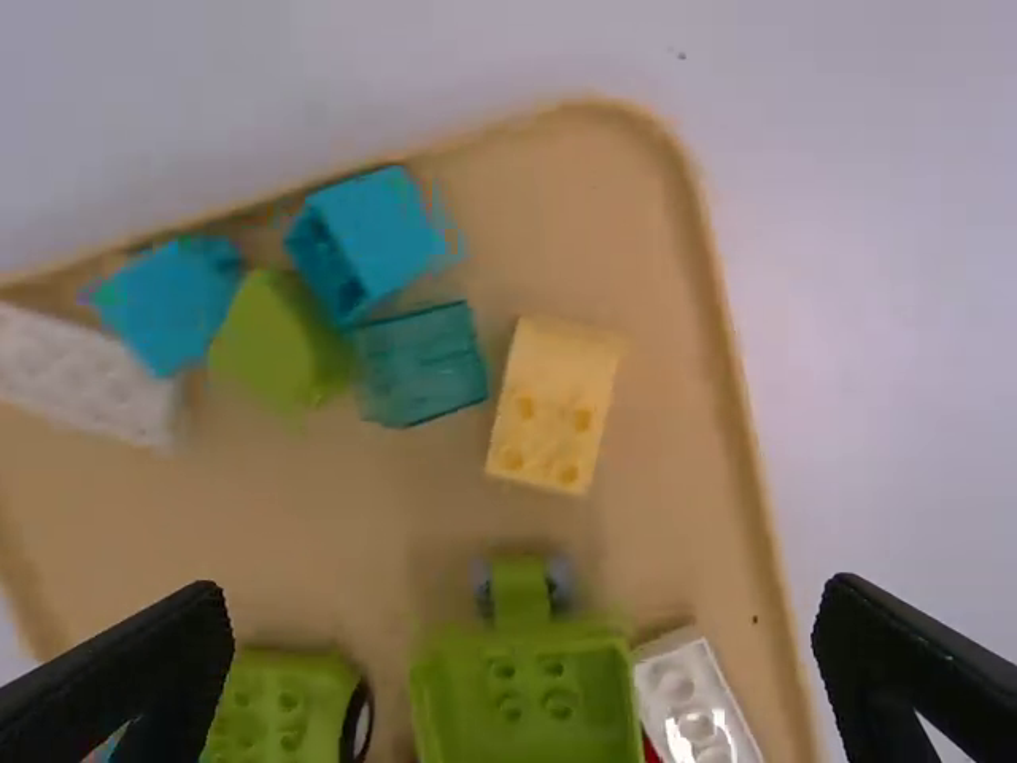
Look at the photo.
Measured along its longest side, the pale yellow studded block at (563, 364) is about 5.1 centimetres.
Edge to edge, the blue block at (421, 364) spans 3.7 centimetres.
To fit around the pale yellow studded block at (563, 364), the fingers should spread 3.2 centimetres.
